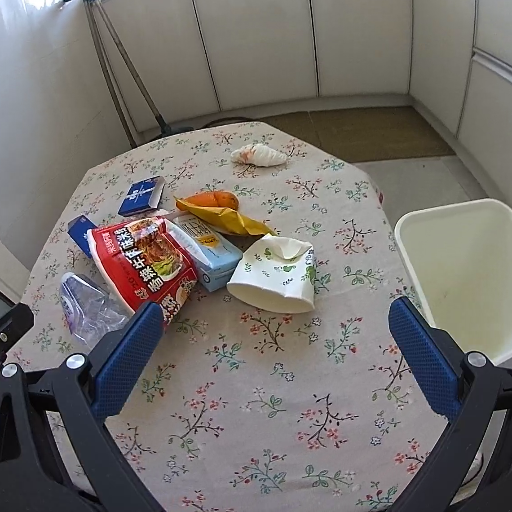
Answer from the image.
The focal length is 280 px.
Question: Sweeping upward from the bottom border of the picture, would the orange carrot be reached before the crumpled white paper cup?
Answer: no

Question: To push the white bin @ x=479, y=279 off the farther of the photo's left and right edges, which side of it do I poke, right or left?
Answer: right

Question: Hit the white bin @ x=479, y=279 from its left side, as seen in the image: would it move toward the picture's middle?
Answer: no

